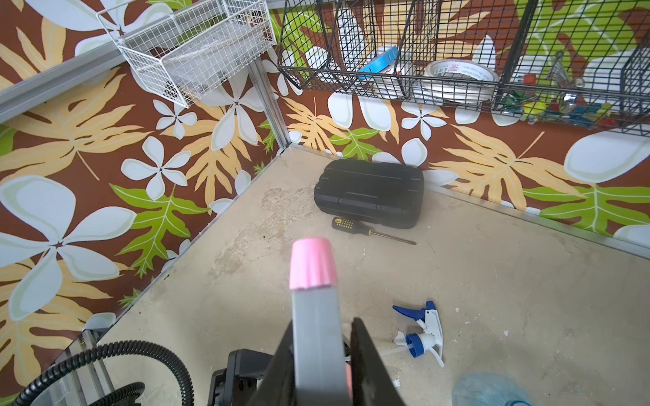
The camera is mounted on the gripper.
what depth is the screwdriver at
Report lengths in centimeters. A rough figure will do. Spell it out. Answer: Fifty-three centimetres.
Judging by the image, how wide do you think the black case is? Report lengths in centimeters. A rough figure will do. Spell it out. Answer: Fourteen centimetres.
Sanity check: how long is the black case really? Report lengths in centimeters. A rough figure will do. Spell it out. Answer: Twenty-four centimetres.
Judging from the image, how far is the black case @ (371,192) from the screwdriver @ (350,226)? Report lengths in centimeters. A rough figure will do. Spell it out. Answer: Nine centimetres.
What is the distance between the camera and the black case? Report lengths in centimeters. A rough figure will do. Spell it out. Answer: Fifty-one centimetres.
